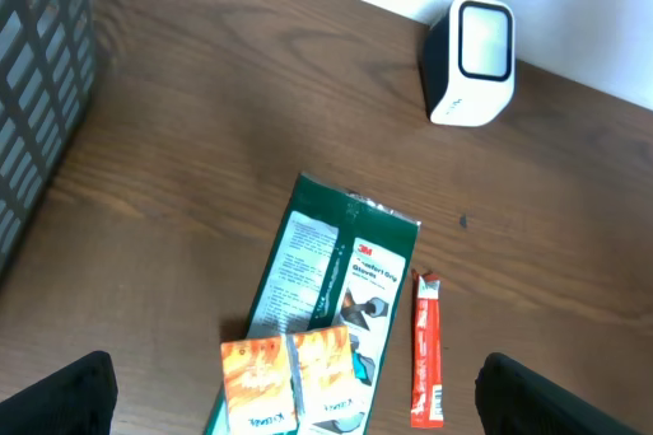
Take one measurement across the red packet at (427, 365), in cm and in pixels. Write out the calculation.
Actual size ≈ 15.0 cm
Endpoints: (427, 272), (427, 428)
Apparent size = 428 - 272 = 156 px
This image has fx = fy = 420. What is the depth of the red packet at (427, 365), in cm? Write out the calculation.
Distance from the camera = focal length × actual size / apparent size = 420 × 15.0 / 156 = 40.4 cm
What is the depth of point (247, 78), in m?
0.456
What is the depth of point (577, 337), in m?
0.471
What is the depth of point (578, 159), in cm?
55.4
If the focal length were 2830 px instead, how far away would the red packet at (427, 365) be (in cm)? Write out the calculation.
Distance from the camera = focal length × actual size / apparent size = 2830 × 15.0 / 156 = 272.1 cm
